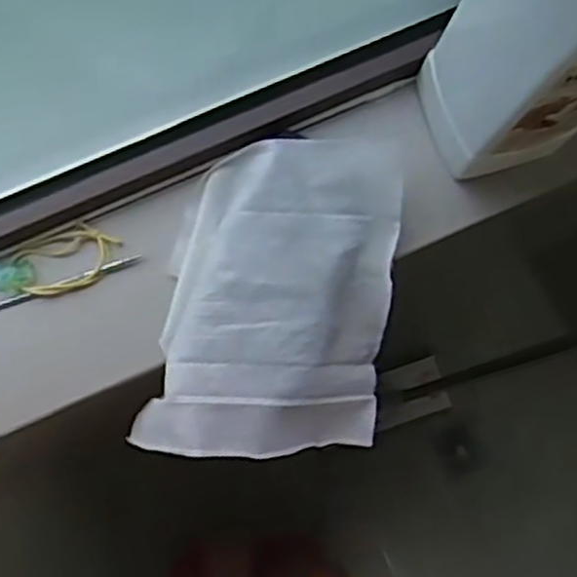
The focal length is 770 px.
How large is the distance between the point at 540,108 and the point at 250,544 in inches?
40.85

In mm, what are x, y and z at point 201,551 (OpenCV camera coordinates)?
(-147, 437, 1297)

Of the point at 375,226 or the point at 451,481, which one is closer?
the point at 375,226

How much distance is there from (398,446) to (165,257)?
1176 millimetres

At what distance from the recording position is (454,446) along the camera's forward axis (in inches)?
58.38

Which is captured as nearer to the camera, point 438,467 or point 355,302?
point 355,302

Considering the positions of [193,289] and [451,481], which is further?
[451,481]

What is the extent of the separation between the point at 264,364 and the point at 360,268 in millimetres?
88

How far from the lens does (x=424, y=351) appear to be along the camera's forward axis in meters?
1.51

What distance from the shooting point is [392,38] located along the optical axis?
1.628 ft

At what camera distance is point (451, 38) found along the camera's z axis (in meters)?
0.44

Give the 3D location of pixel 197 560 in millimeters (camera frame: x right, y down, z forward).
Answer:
(-153, 454, 1299)

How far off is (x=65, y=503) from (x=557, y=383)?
0.88 m

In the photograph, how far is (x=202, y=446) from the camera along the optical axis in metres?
0.44

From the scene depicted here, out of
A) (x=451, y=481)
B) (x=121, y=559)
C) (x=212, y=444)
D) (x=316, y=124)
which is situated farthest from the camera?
(x=451, y=481)

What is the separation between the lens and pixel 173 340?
46.6 cm

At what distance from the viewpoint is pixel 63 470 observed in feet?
4.38

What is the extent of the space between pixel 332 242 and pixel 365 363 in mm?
82

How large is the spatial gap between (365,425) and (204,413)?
4.38 inches

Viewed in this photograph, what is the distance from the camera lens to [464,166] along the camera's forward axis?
0.48 metres

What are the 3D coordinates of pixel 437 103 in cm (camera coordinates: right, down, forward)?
(9.3, -11.6, 48.7)

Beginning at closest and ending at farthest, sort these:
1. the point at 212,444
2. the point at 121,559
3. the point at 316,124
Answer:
the point at 212,444 < the point at 316,124 < the point at 121,559

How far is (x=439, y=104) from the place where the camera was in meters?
0.48
